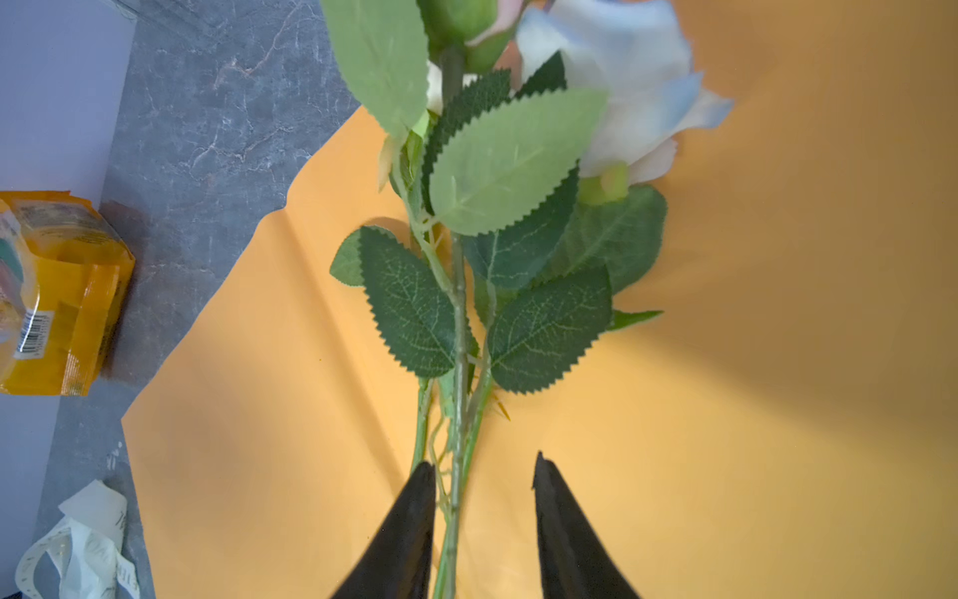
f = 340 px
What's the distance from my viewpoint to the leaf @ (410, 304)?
12.4cm.
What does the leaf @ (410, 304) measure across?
2.5cm.
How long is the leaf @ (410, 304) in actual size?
5.7cm.
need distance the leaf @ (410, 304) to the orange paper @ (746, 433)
12.7cm.
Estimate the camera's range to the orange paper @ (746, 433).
11.9cm.
